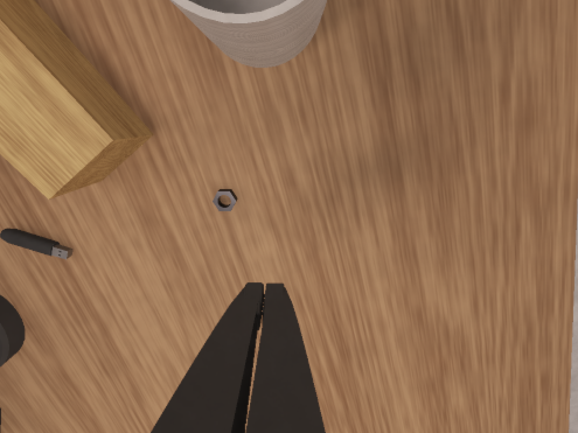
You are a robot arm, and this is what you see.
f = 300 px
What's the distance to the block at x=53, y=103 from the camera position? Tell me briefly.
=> Looks like 165 millimeters.
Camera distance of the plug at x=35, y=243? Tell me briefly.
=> 241 millimeters, roughly.
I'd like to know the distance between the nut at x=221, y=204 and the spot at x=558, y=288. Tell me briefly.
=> roughly 308 millimeters
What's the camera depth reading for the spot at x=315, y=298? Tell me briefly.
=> Depth: 271 millimeters.
